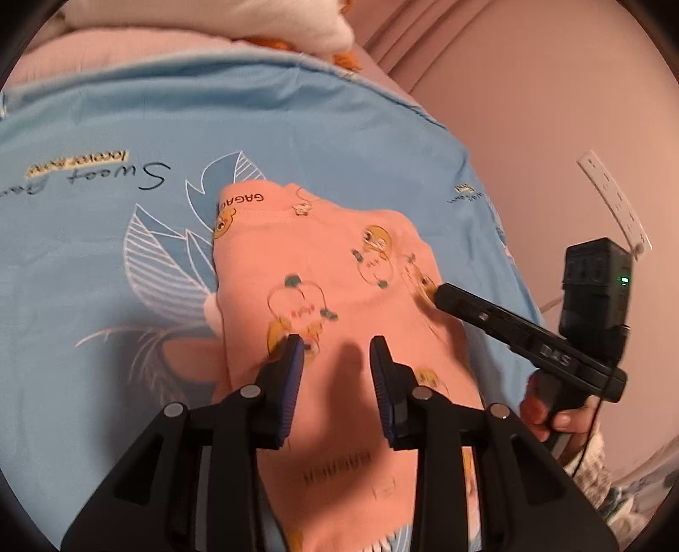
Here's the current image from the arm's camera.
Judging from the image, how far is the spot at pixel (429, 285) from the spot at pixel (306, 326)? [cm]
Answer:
Just about 10.9 centimetres.
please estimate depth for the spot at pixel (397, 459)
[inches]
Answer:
4.0 inches from the camera.
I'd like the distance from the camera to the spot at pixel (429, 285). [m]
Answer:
I'd estimate 0.190 metres.
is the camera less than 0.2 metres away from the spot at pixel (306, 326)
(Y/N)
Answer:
Y
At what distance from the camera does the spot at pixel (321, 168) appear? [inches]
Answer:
That's 9.2 inches.
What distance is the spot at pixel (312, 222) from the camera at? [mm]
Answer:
153 millimetres.
